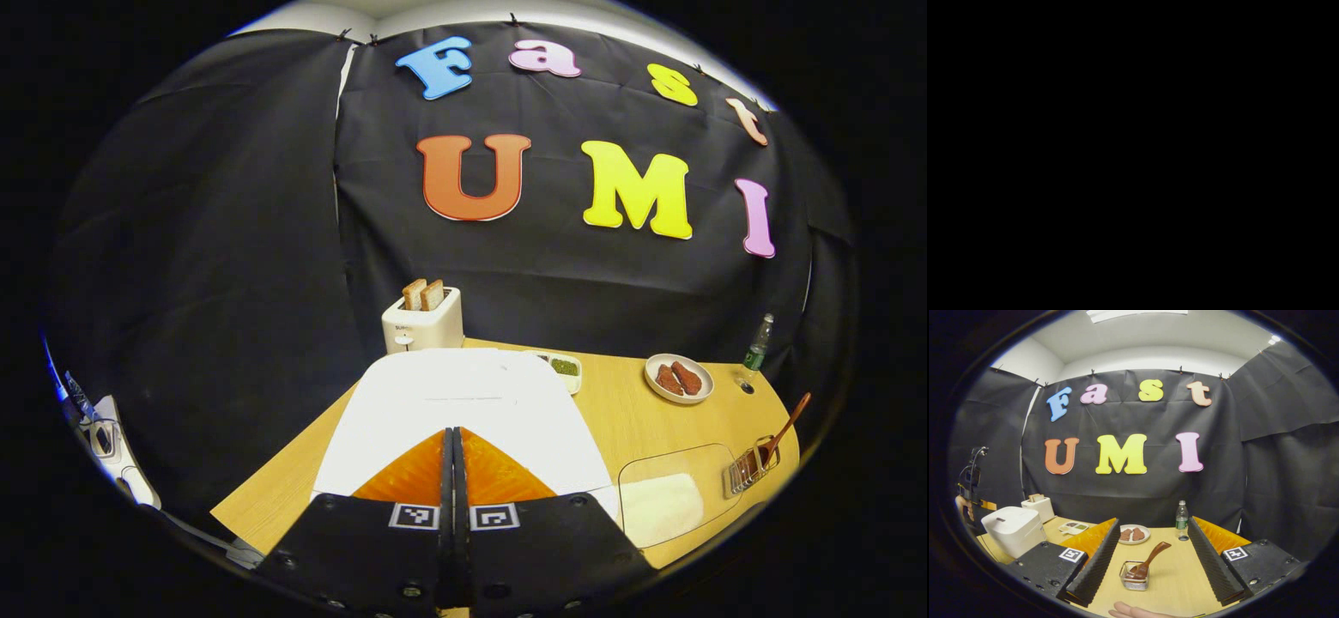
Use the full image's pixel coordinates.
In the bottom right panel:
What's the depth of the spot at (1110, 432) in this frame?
about 0.929 m
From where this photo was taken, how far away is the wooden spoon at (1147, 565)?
about 0.272 m
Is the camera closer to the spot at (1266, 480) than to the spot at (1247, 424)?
yep
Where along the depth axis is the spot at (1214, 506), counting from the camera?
about 0.785 m
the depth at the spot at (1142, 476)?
about 0.876 m
